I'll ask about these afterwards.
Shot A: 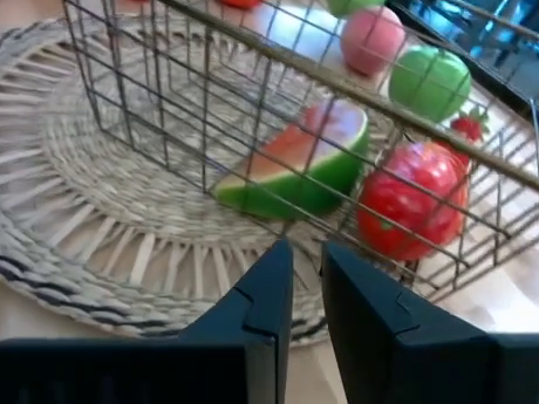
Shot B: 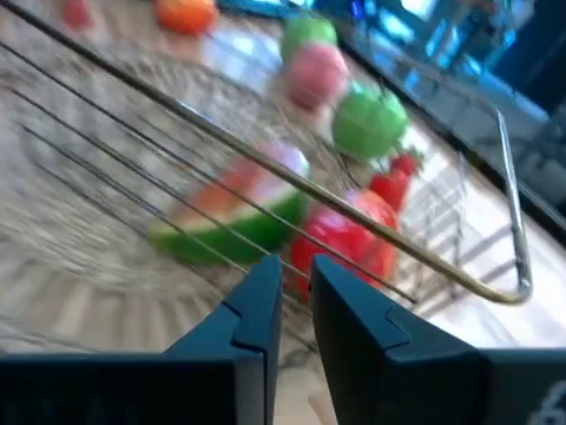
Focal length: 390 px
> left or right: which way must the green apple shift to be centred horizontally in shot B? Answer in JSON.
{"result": "left"}
